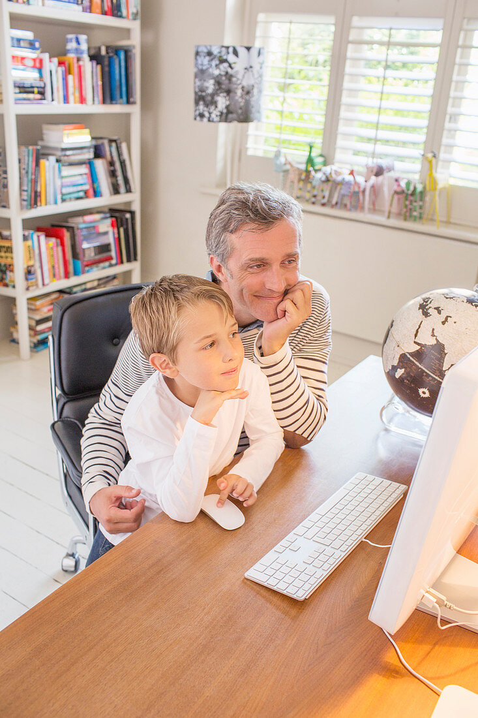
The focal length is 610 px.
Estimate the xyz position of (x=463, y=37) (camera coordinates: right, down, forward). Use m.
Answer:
(1.07, -1.53, 2.92)

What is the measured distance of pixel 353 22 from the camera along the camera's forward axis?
10.6 feet

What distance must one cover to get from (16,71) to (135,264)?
1.34 metres

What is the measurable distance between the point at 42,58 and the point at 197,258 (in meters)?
1.43

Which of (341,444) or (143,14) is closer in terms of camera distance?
(341,444)

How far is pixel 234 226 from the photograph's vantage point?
131 cm

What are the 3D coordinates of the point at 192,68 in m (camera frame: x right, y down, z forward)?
(-0.27, -1.70, 3.59)

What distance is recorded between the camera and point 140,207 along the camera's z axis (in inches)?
162

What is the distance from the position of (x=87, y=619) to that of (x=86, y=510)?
58cm

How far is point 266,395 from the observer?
3.93 feet

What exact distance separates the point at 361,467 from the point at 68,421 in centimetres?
73

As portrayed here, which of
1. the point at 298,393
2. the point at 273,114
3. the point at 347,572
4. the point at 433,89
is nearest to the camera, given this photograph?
the point at 347,572

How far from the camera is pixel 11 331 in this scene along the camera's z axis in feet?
11.8

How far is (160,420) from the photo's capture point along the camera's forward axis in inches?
42.4

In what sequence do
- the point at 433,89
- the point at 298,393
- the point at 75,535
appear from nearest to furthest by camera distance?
1. the point at 298,393
2. the point at 75,535
3. the point at 433,89

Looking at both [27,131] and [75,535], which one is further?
[27,131]

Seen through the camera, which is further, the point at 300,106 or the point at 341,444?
the point at 300,106

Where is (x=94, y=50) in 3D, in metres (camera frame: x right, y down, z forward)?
(-0.84, -1.79, 3.56)

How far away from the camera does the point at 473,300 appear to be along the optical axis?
1.19m

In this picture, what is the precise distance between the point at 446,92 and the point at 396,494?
2550 mm

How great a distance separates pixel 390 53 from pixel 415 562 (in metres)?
3.12

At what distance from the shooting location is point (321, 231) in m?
3.41

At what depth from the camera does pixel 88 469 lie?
1.26 m
